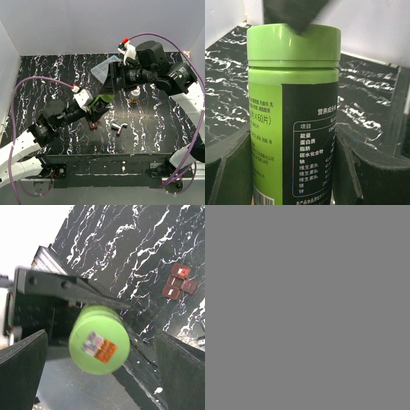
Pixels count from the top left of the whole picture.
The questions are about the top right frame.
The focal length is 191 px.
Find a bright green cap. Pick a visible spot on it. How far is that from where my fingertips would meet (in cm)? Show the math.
Where the fingertips would meet: pixel (292, 124), depth: about 14.9 cm
Bright green cap: pixel (294, 47), depth: about 8.1 cm
Ahead = object depth - fingertip depth = 8.1 - 14.9 = -6.8 cm
Right of the fingertips: about 0.2 cm
Down from the fingertips: about -4.1 cm
Distance = sqrt(ahead^2 + right^2 + down^2) = sqrt((-6.8)^2 + 0.2^2 + (-4.1)^2) = 7.9 cm
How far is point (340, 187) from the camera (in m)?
0.10
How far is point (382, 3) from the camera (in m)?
0.59
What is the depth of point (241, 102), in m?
0.57
